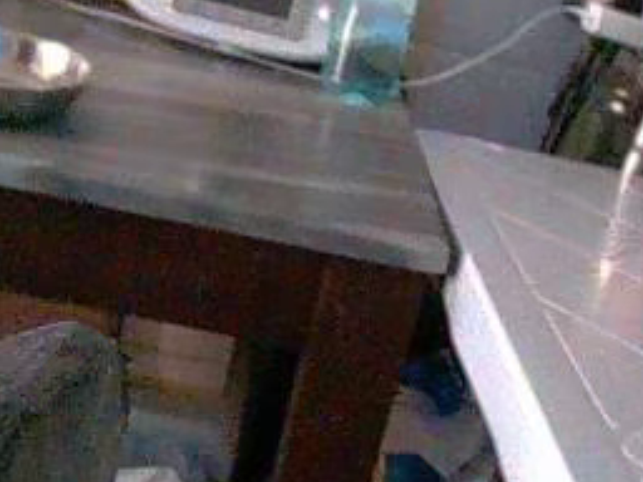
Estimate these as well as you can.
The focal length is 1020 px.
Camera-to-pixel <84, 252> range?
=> Roughly 601 millimetres.
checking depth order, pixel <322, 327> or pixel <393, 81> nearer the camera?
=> Closer: pixel <322, 327>
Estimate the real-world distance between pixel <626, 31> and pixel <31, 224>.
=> Around 617 millimetres.
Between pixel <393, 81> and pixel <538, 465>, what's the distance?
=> Estimated: 563 millimetres.
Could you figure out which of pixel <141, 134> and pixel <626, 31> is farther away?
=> Pixel <626, 31>, it's more distant.
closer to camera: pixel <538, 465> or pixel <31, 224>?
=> Pixel <538, 465> sits closer.
